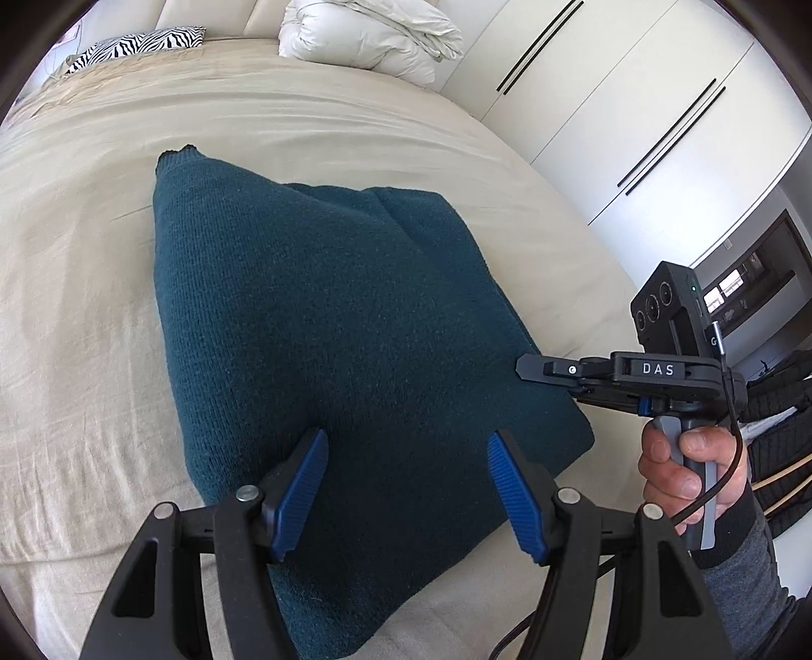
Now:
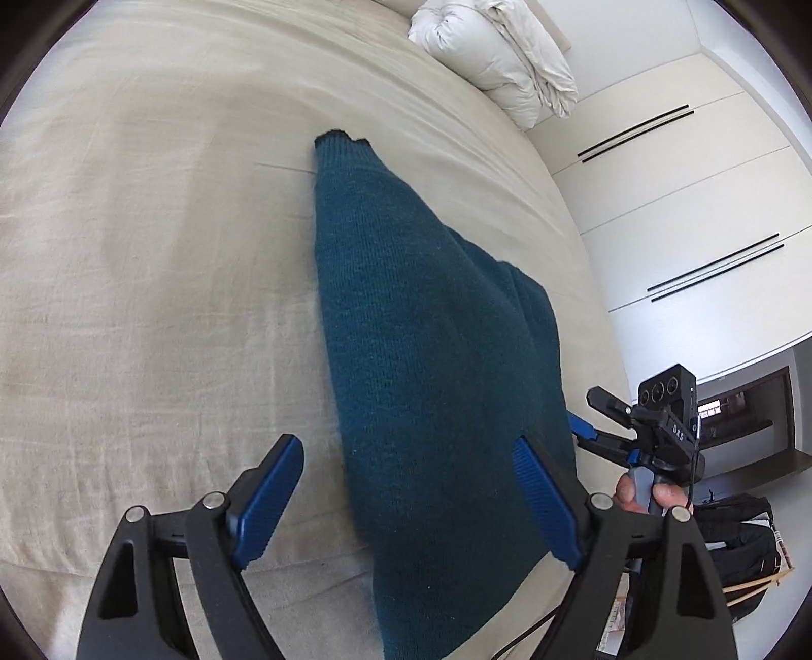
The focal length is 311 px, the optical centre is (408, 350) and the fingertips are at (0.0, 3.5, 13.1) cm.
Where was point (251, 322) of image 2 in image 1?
[113, 332]
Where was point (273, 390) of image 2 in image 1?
[131, 378]
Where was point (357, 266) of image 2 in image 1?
[180, 253]
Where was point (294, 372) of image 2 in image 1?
[147, 359]
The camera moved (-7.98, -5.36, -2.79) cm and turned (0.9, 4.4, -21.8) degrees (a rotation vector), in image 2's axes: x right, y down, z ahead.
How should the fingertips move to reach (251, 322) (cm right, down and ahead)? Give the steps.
Same point in image 1: (113, 332)
Lens distortion: too large to triangulate
Estimated depth ~ 12.3 cm
Right of the camera ~ -6.8 cm
Down from the camera ~ -1.2 cm
Offset = (right, down, depth) - fingertips = (-6.8, -1.2, 12.3) - (0.0, 3.5, 13.1) = (-6.8, -4.7, -0.8) cm
Between the fingers? no
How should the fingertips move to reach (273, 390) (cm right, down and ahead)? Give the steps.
Same point in image 1: (131, 378)
Lens distortion: too large to triangulate
Estimated depth ~ 12.2 cm
Right of the camera ~ -5.7 cm
Down from the camera ~ 1.7 cm
Offset = (right, down, depth) - fingertips = (-5.7, 1.7, 12.2) - (0.0, 3.5, 13.1) = (-5.7, -1.8, -0.9) cm
Between the fingers? no
